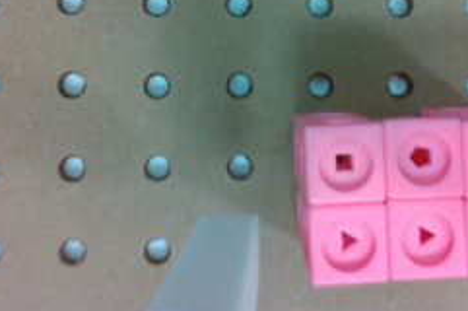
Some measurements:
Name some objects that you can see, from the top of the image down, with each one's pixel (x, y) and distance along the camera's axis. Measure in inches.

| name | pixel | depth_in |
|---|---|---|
| pink plastic cube block | [424, 158] | 6.1 |
| pink plastic cube block | [340, 160] | 6.3 |
| pink plastic cube block | [426, 238] | 5.9 |
| pink plastic cube block | [342, 245] | 5.9 |

